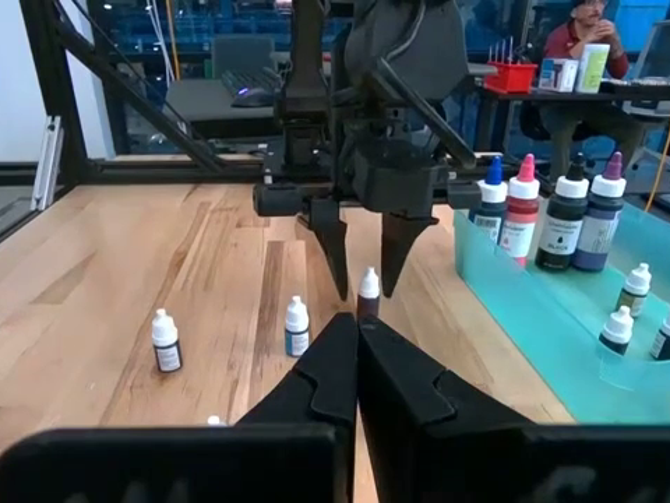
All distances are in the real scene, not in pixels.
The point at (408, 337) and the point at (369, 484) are 142 mm apart.
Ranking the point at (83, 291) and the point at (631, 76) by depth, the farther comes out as the point at (631, 76).
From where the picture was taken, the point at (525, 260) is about 471 mm away.
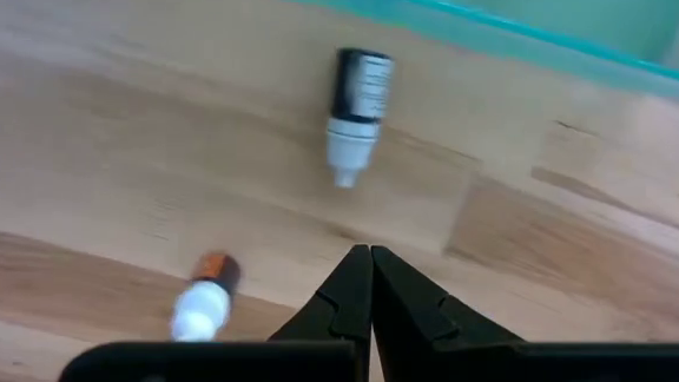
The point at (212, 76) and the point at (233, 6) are 25 mm apart.
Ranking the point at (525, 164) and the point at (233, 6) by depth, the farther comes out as the point at (525, 164).
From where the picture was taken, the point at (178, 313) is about 123 mm away.
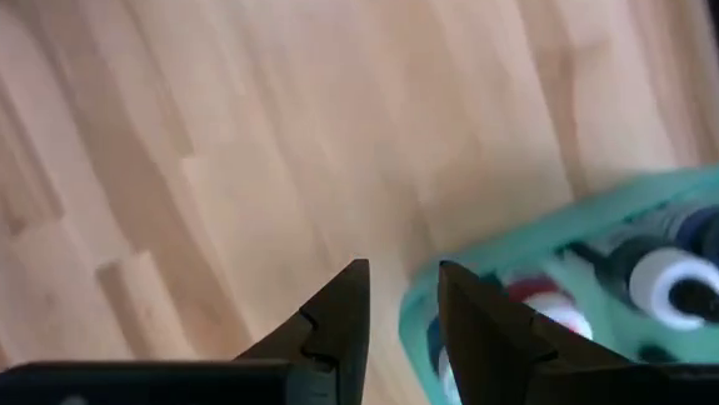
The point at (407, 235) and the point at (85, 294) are 222 mm apart.
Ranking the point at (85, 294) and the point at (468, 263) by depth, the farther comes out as the point at (85, 294).
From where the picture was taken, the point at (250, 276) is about 266 mm away.
